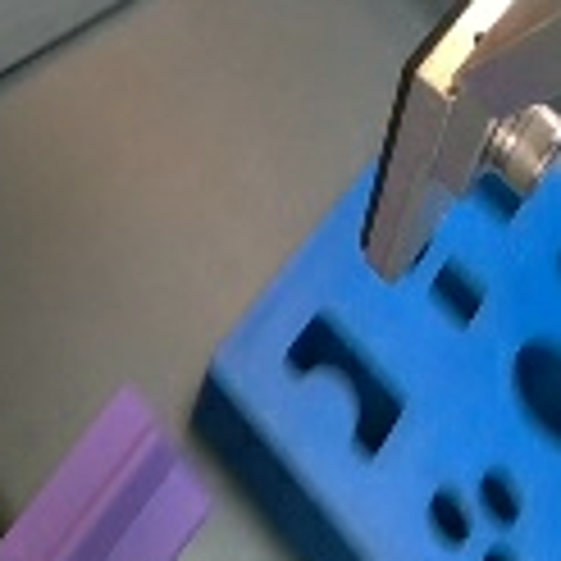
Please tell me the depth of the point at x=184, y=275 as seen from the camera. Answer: About 38.8 centimeters.
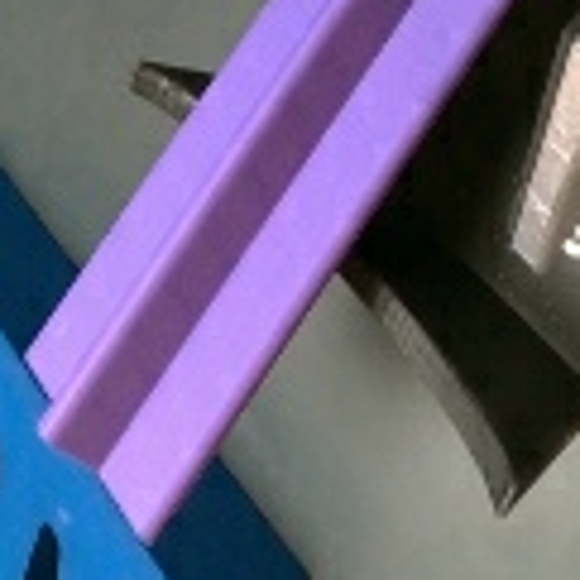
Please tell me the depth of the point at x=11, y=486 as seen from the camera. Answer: About 27.3 centimeters.
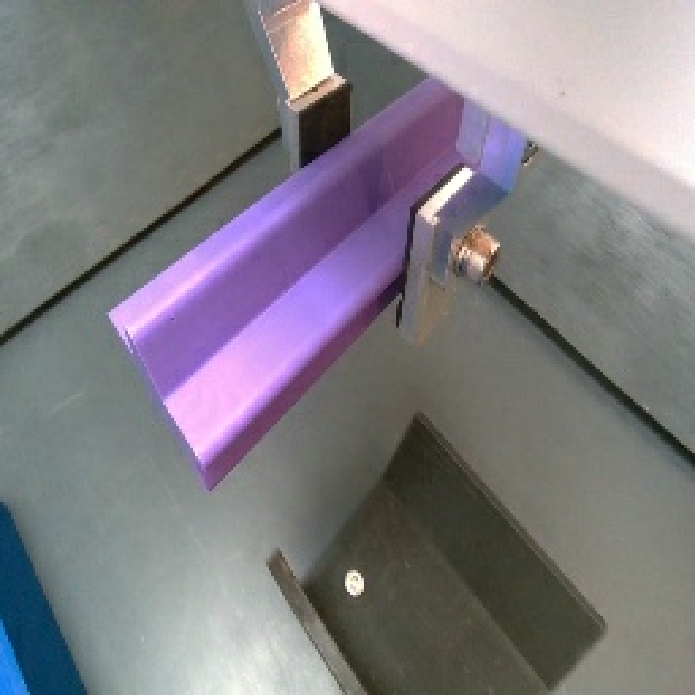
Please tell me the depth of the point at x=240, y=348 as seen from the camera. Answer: About 11.8 centimeters.
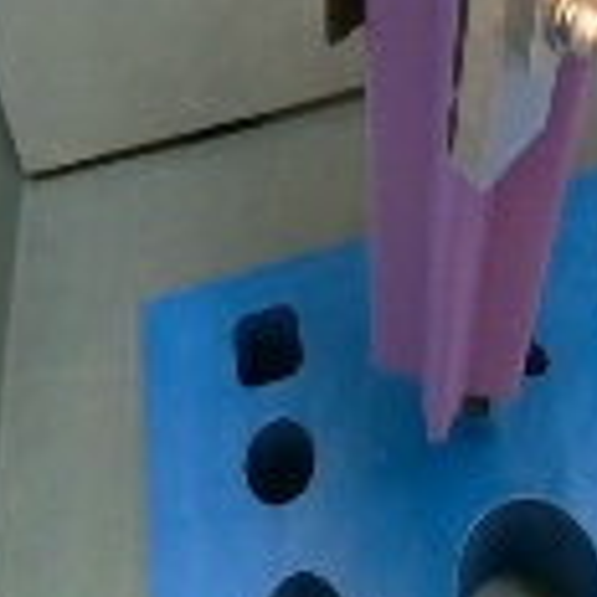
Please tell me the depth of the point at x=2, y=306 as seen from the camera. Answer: About 36.4 centimeters.
